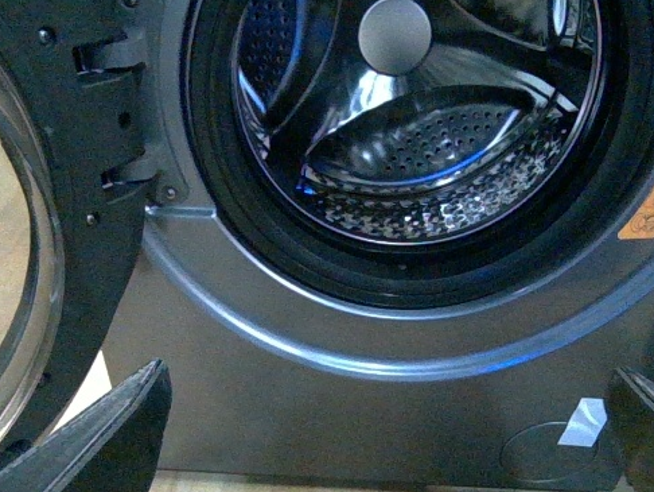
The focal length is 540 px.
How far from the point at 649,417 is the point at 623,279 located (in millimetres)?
472

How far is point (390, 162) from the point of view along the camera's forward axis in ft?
2.31

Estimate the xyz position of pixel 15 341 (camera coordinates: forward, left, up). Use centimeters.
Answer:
(34.3, 20.1, -6.2)

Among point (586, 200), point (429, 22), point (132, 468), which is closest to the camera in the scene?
point (132, 468)

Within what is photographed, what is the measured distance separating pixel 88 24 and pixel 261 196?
0.21 metres

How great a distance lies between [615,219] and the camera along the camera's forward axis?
468mm

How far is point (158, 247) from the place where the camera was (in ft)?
1.64

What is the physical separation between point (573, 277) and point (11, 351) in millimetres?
465

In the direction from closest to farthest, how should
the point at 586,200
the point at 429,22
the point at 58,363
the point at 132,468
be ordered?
the point at 132,468, the point at 58,363, the point at 586,200, the point at 429,22

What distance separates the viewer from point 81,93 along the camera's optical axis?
363 mm

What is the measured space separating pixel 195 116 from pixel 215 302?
183 mm

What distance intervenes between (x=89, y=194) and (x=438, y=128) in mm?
473

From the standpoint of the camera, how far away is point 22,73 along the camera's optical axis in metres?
0.32

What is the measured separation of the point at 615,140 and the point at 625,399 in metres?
0.43

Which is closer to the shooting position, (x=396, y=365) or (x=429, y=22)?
(x=396, y=365)

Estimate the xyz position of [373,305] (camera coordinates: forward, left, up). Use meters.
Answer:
(0.540, -0.047, -0.060)

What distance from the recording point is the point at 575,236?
49.8 cm

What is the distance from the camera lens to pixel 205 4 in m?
0.40

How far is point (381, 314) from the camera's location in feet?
1.75

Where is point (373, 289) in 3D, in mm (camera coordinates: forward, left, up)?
(541, -47, -44)

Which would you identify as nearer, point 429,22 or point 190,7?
point 190,7

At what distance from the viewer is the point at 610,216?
18.62 inches

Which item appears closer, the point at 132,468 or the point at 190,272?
the point at 132,468
